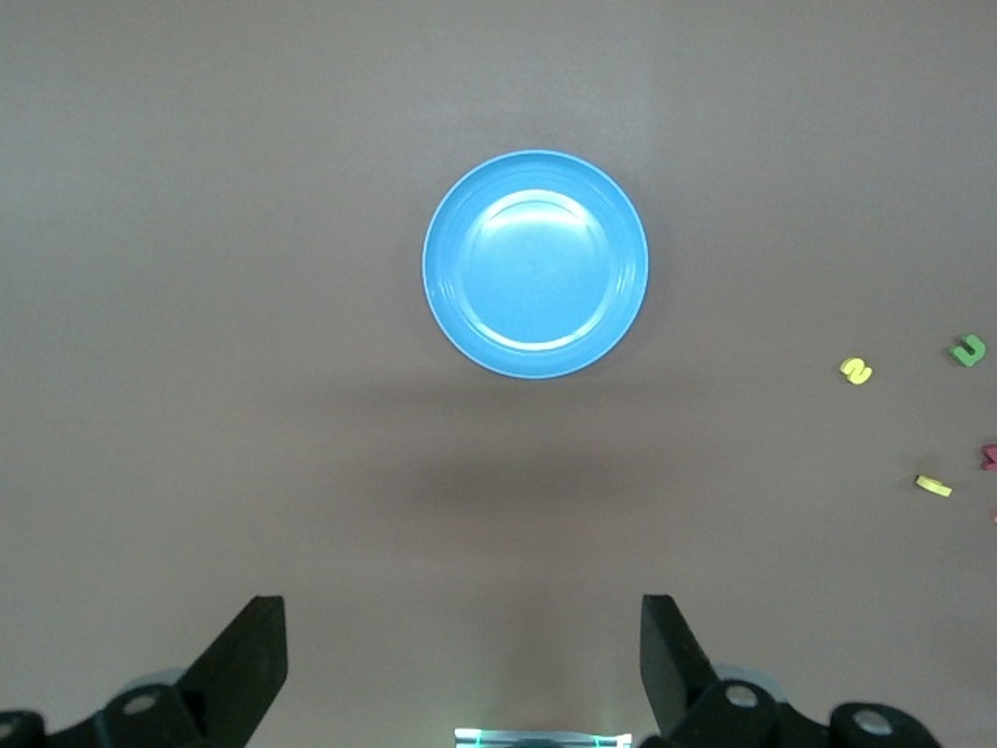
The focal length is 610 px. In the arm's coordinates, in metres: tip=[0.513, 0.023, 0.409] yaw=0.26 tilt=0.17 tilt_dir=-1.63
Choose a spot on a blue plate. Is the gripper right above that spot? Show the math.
Blue plate: pixel (536, 261)
Spot straight below the gripper: (515, 337)
Offset right in the picture ≈ 0.019 m
Offset up in the picture ≈ 0.068 m
Picture right, in the arm's axes = (cos(yaw), sin(yaw)) = (cos(0.26), sin(0.26)) = (0.966, 0.257)
Picture up, in the arm's axes = (-sin(yaw), cos(yaw)) = (-0.257, 0.966)
Move = offset right × picture right + offset up × picture up = 0.019 × (0.966, 0.257) + 0.068 × (-0.257, 0.966) = (0.001, 0.071) m
New position = tip + move = (0.513, 0.023) + (0.001, 0.071) = (0.514, 0.094) m
Distance to move = √(0.001² + 0.071²) = 0.071 m
Lined up (within 0.02 m)? 0.071 ≥ 0.02, so no
